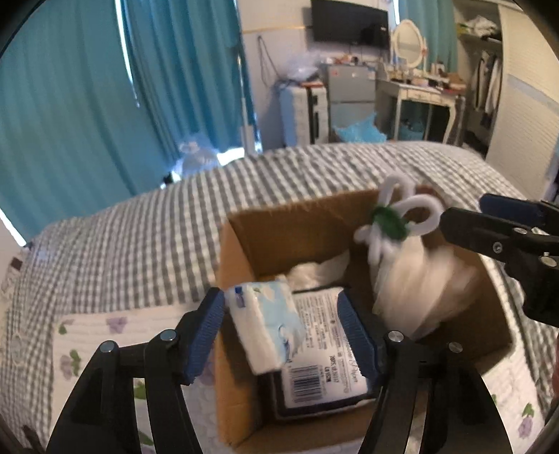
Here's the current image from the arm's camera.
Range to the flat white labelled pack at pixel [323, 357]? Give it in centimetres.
I'd estimate 15.0 centimetres.

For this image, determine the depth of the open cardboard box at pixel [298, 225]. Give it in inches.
I'd estimate 8.1 inches.

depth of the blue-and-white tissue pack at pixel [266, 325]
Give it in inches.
Roughly 4.3 inches.

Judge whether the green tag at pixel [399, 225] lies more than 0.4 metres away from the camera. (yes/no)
No

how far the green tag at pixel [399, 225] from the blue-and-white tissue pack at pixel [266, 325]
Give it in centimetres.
About 12.9 centimetres.

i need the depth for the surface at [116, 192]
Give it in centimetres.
105.0 centimetres or so.

